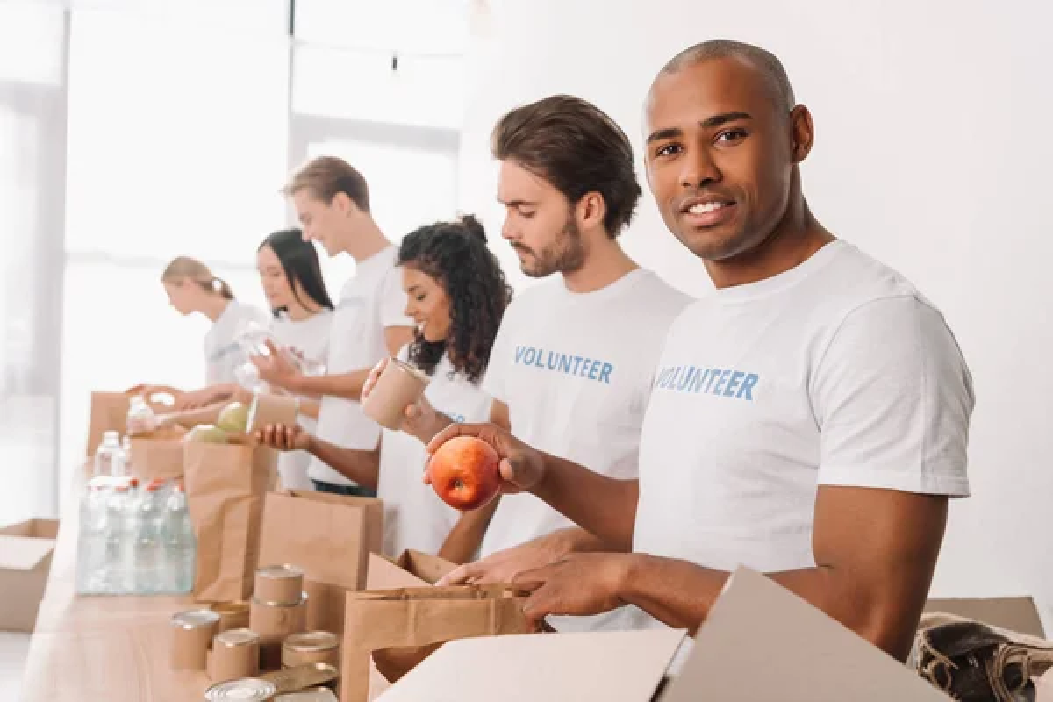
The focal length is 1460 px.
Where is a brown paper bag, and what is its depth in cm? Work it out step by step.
Location: (227, 515)
Edge pixels: (223, 601), (229, 446)
Size in the image = √((229 - 223)² + (601 - 446)²) = 155 px
Real size ≈ 25.9 cm
Distance = focal length · real size / size in the image = 1460 · 25.9 / 155 = 244.0 cm
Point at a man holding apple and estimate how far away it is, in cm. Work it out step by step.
Location: (762, 395)
Edge pixels: (694, 627), (773, 58)
Size in the image = √((773 - 694)² + (627 - 58)²) = 574 px
Real size ≈ 73.8 cm
Distance = focal length · real size / size in the image = 1460 · 73.8 / 574 = 187.7 cm
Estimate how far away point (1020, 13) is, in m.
2.492
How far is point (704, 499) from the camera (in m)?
1.913
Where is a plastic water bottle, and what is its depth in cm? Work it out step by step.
Location: (150, 541)
Edge pixels: (148, 594), (153, 481)
Size in the image = √((153 - 148)² + (594 - 481)²) = 113 px
Real size ≈ 19.8 cm
Distance = focal length · real size / size in the image = 1460 · 19.8 / 113 = 255.8 cm
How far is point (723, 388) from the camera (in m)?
1.910
